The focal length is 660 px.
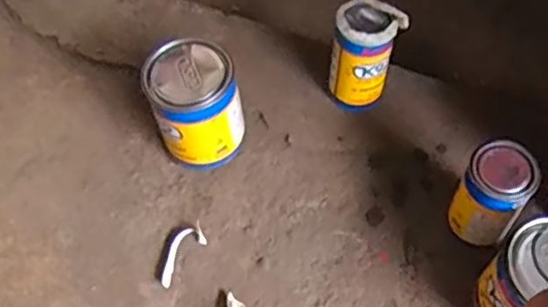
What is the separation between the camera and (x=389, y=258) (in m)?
0.79

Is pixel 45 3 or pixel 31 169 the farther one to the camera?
pixel 45 3

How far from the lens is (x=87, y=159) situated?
0.88 m

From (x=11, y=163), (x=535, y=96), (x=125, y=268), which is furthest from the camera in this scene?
(x=535, y=96)

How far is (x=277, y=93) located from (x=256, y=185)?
15.0 cm

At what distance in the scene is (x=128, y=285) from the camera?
780 millimetres

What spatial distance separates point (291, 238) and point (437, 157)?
0.22 meters

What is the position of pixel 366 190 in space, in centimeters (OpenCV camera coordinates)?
(11.6, 4.7, 83.0)

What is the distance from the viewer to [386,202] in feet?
2.70

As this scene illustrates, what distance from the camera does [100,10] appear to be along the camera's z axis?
3.316 ft

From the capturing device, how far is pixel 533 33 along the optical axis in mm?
1157

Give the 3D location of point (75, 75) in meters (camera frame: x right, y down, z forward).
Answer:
(-0.283, -0.112, 0.960)

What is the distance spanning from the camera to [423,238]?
0.80 m

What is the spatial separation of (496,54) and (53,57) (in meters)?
0.76

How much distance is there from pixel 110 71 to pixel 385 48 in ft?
1.32

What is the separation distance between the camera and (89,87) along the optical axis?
0.95m

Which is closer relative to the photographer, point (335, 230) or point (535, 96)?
point (335, 230)

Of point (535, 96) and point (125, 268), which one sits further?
point (535, 96)

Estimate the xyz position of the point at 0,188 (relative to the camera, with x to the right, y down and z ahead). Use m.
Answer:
(-0.348, 0.045, 0.855)

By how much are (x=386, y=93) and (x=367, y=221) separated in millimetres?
203

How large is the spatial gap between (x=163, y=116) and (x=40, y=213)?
216mm

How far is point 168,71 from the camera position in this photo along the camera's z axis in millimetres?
765

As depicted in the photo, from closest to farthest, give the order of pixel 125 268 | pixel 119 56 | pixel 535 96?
pixel 125 268 < pixel 119 56 < pixel 535 96
